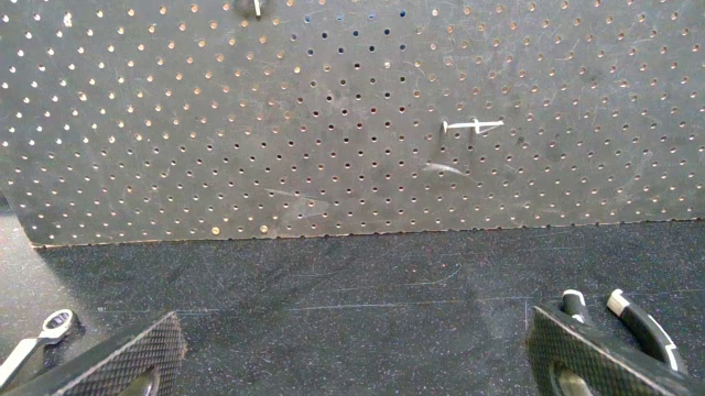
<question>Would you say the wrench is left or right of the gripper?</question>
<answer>left</answer>
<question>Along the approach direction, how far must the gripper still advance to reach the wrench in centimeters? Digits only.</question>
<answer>13.4</answer>
